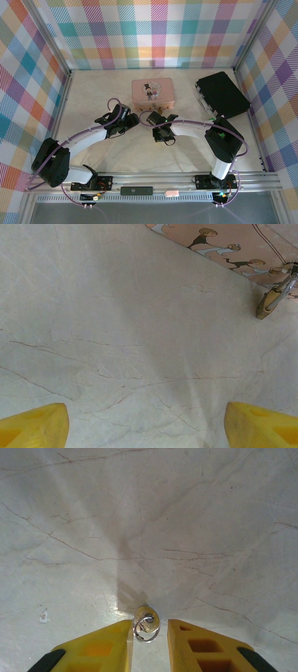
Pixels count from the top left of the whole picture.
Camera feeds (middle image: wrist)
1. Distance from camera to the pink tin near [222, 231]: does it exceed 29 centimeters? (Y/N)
N.
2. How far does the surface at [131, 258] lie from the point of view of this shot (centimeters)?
16.9 centimeters.
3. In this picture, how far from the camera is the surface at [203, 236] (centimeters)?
16.8 centimeters.
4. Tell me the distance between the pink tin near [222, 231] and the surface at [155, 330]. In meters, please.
0.087 meters.
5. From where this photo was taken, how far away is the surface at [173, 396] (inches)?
7.8 inches.
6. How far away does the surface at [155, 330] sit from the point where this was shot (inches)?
7.3 inches.
